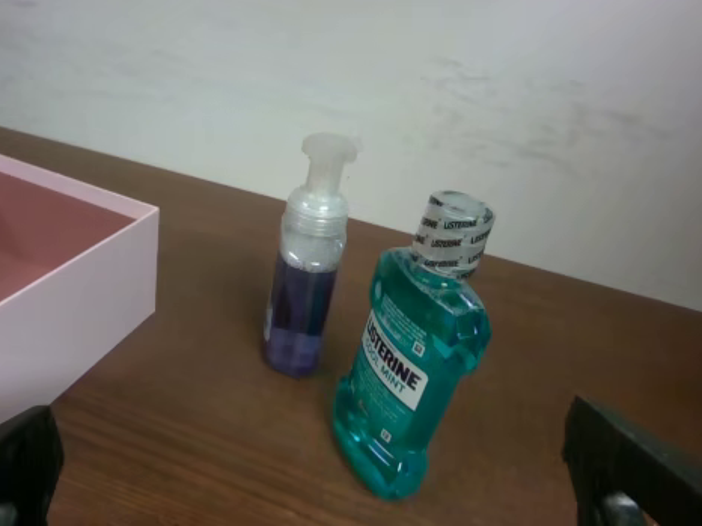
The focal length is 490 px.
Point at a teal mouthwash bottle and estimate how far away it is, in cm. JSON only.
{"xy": [425, 338], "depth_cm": 23.0}
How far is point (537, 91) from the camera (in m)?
0.519
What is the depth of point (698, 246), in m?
0.547
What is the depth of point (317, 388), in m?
0.351
